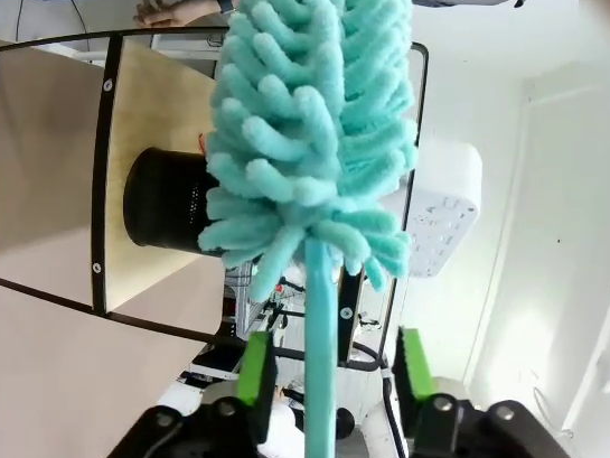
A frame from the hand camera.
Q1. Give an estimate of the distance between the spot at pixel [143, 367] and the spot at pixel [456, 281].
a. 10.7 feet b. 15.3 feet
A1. a

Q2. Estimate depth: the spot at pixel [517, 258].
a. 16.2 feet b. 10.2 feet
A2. b

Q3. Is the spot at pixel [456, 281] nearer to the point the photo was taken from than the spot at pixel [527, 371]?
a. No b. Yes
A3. a

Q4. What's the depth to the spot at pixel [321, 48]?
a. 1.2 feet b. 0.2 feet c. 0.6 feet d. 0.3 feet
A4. d

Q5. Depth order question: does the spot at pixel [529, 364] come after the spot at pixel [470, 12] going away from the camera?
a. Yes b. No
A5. a

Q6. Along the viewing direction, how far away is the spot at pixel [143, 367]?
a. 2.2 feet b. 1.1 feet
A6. a

